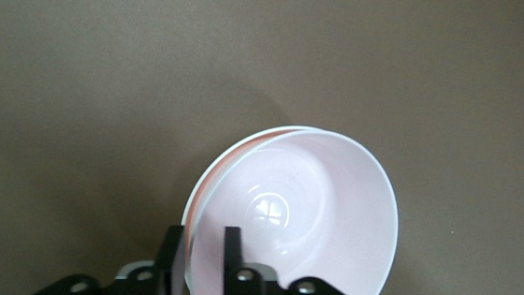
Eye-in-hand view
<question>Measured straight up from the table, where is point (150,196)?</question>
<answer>Its height is 0.0 cm.</answer>
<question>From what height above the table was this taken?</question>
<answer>It's 22.0 cm up.</answer>
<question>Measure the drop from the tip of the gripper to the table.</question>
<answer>I'd estimate 6.1 cm.</answer>
